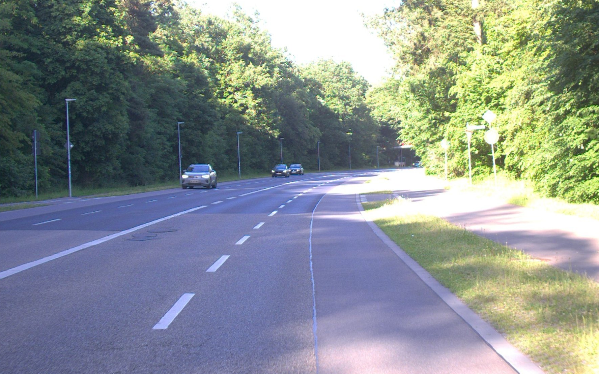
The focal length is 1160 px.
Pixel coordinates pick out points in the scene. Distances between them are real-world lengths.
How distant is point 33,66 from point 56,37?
2871 mm

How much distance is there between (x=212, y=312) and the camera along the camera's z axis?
12.3 meters

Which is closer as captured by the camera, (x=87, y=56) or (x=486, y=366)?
(x=486, y=366)

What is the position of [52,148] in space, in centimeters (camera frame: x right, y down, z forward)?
(-1367, -210, 6380)

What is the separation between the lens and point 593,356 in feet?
31.1

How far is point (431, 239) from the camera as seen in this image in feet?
79.0

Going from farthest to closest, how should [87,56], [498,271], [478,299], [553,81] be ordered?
[87,56], [553,81], [498,271], [478,299]

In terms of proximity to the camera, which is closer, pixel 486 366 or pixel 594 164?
pixel 486 366

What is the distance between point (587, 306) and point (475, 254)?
7.26m

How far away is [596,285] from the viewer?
46.5ft

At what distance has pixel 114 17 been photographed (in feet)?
237

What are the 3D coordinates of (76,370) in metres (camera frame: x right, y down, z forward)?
(-1.70, 1.40, 8.85)

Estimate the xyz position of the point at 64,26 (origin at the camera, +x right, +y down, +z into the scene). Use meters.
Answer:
(-14.09, -9.55, 69.09)

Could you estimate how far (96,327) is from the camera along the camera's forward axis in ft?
36.6

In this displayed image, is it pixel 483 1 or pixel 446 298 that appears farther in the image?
pixel 483 1

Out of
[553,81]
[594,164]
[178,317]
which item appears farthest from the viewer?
[553,81]

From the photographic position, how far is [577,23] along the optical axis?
3662 centimetres

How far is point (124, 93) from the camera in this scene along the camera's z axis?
7222 centimetres

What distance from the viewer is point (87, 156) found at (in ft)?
238

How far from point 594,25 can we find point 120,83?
4181 centimetres

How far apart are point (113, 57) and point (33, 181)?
12.1 meters

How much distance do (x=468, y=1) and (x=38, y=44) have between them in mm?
26489

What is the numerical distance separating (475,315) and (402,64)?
61.7 meters
